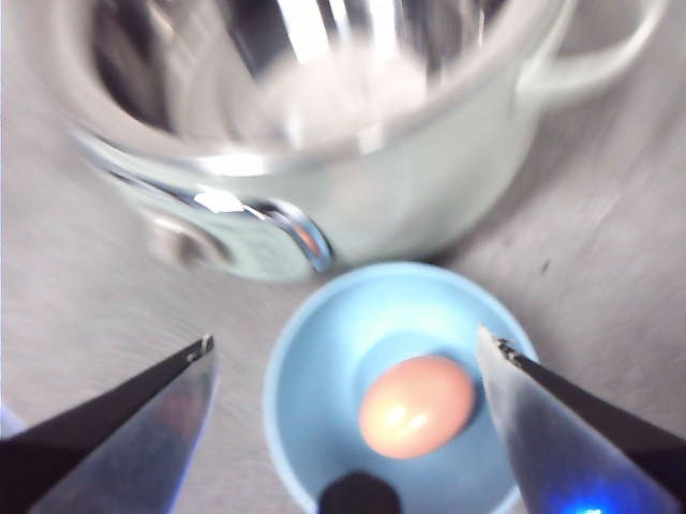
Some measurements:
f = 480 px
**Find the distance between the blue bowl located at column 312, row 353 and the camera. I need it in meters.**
~0.240 m.

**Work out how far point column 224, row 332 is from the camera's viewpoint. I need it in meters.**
~0.294 m.

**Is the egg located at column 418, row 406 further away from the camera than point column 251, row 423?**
No.

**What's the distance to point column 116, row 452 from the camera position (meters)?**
~0.074 m.

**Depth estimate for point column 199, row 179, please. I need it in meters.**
~0.180 m.

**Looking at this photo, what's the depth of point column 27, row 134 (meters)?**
~0.382 m.

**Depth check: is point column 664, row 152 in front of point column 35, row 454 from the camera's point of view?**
No.

